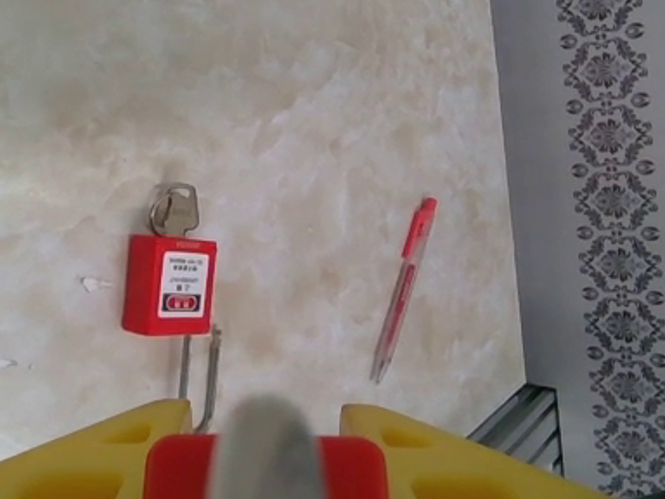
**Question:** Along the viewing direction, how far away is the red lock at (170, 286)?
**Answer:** 31.0 cm

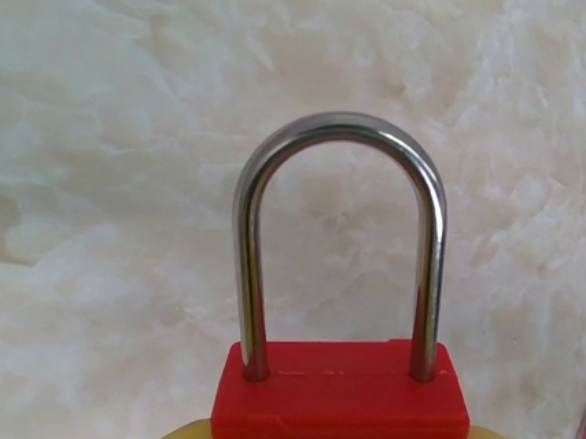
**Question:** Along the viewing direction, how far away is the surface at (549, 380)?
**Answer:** 35.7 cm

